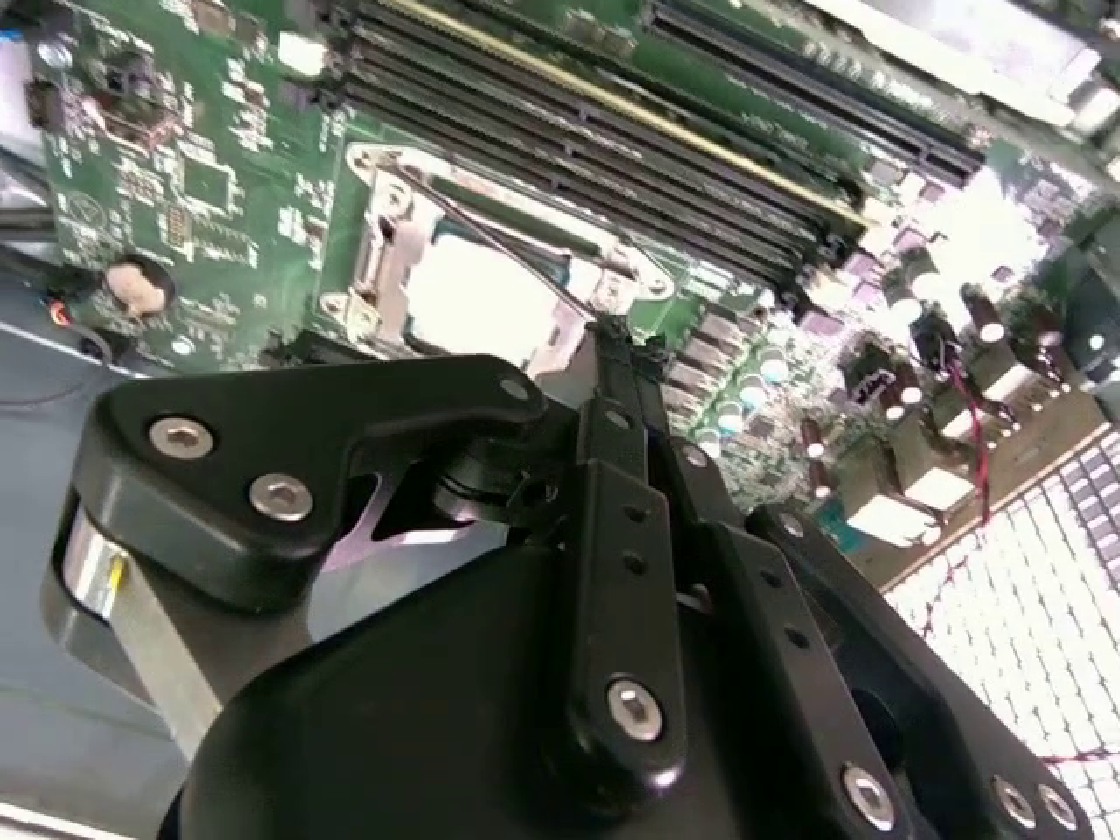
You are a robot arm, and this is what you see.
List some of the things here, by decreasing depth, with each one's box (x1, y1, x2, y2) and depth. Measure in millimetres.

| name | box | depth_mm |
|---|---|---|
| black RAM slot | [343, 82, 800, 294] | 189 |
| black RAM slot | [355, 2, 852, 234] | 187 |
| black RAM slot | [354, 51, 816, 270] | 177 |
| green motherboard | [30, 0, 1120, 506] | 161 |
| black RAM slot | [648, 0, 984, 186] | 159 |

